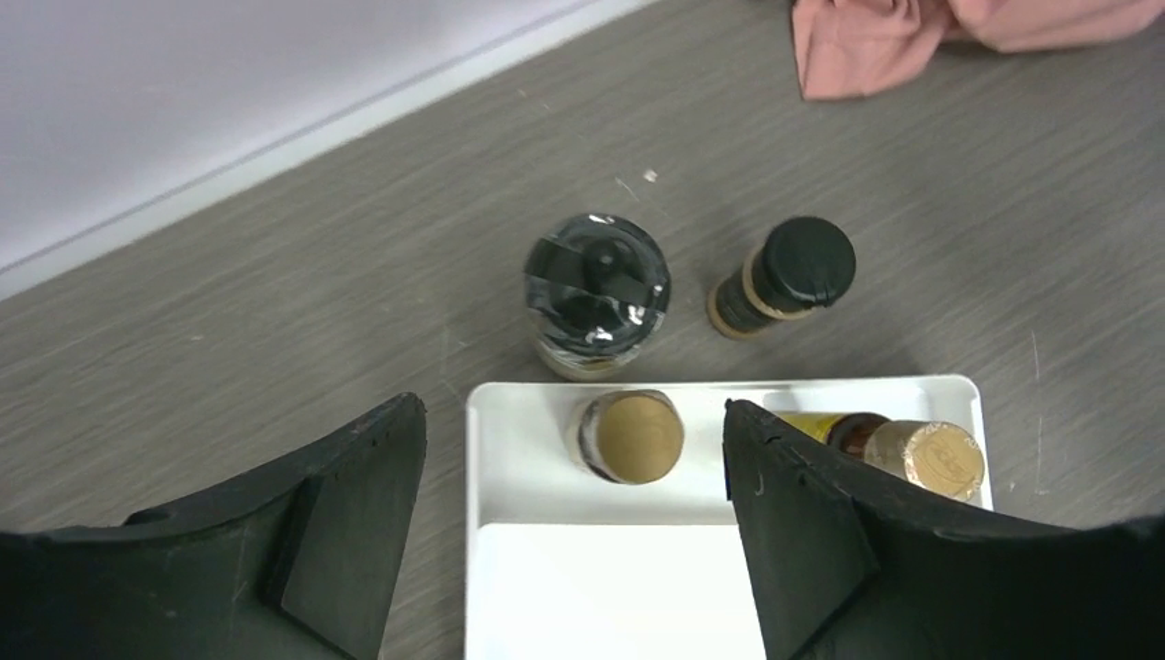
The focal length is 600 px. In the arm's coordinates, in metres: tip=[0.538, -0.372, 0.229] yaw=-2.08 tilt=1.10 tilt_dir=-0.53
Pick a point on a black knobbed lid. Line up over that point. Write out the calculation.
Black knobbed lid: at (596, 267)
Going straight down, the gripper lands at: (562, 442)
Offset right in the image ≈ 0.012 m
Offset up in the image ≈ 0.065 m
Image right, in the arm's axes = (cos(yaw), sin(yaw)) = (cos(-2.08), sin(-2.08)) = (-0.487, -0.873)
Image up, in the arm's axes = (-sin(yaw), cos(yaw)) = (0.873, -0.487)
Move = offset right · image right + offset up · image up = 0.012 · (-0.487, -0.873) + 0.065 · (0.873, -0.487) = (0.051, -0.042) m
New position = tip + move = (0.538, -0.372) + (0.051, -0.042) = (0.589, -0.414) m
Length of the move = √(0.051² + (-0.042)²) = 0.066 m
Already lined up (within 0.02 m)? 0.066 ≥ 0.02, so no
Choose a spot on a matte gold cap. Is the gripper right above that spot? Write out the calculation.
Matte gold cap: at (640, 426)
Going straight down, the gripper lands at: (562, 442)
Offset right in the image ≈ 0.024 m
Offset up in the image ≈ -0.002 m
Image right, in the arm's axes = (cos(yaw), sin(yaw)) = (cos(-2.08), sin(-2.08)) = (-0.487, -0.873)
Image up, in the arm's axes = (-sin(yaw), cos(yaw)) = (0.873, -0.487)
Move = offset right · image right + offset up · image up = 0.024 · (-0.487, -0.873) + (-0.002) · (0.873, -0.487) = (-0.013, -0.020) m
New position = tip + move = (0.538, -0.372) + (-0.013, -0.020) = (0.525, -0.392) m
Length of the move = √((-0.013)² + (-0.020)²) = 0.024 m
Lined up (within 0.02 m)? 0.024 ≥ 0.02, so no
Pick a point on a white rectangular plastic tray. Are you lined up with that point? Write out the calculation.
White rectangular plastic tray: at (609, 574)
Going straight down, the gripper lands at: (562, 442)
Offset right in the image ≈ 0.027 m
Offset up in the image ≈ -0.071 m
Image right, in the arm's axes = (cos(yaw), sin(yaw)) = (cos(-2.08), sin(-2.08)) = (-0.487, -0.873)
Image up, in the arm's axes = (-sin(yaw), cos(yaw)) = (0.873, -0.487)
Move = offset right · image right + offset up · image up = 0.027 · (-0.487, -0.873) + (-0.071) · (0.873, -0.487) = (-0.075, 0.011) m
New position = tip + move = (0.538, -0.372) + (-0.075, 0.011) = (0.463, -0.361) m
Length of the move = √((-0.075)² + 0.011²) = 0.076 m
Lined up (within 0.02 m)? 0.076 ≥ 0.02, so no
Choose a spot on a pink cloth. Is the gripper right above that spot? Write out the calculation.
Pink cloth: at (867, 41)
Going straight down, the gripper lands at: (562, 442)
Offset right in the image ≈ 0.187 m
Offset up in the image ≈ 0.245 m
Image right, in the arm's axes = (cos(yaw), sin(yaw)) = (cos(-2.08), sin(-2.08)) = (-0.487, -0.873)
Image up, in the arm's axes = (-sin(yaw), cos(yaw)) = (0.873, -0.487)
Move = offset right · image right + offset up · image up = 0.187 · (-0.487, -0.873) + 0.245 · (0.873, -0.487) = (0.123, -0.283) m
New position = tip + move = (0.538, -0.372) + (0.123, -0.283) = (0.661, -0.655) m
Length of the move = √(0.123² + (-0.283)²) = 0.309 m
Lined up (within 0.02 m)? 0.309 ≥ 0.02, so no
